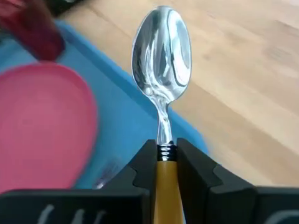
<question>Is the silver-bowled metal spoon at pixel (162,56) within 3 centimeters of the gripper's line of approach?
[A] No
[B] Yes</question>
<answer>A</answer>
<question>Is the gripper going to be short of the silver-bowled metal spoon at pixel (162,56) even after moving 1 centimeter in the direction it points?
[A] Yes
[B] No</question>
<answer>A</answer>
